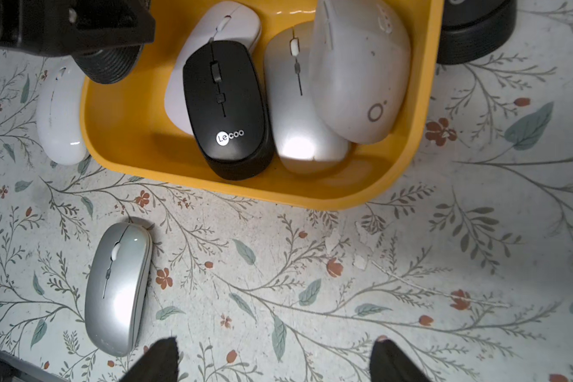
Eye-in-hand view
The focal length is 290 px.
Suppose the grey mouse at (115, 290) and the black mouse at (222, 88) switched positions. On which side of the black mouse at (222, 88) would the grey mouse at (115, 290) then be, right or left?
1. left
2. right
2.
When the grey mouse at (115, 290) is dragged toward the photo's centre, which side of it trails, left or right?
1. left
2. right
1.
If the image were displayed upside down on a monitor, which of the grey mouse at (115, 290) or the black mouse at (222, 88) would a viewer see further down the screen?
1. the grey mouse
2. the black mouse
2.
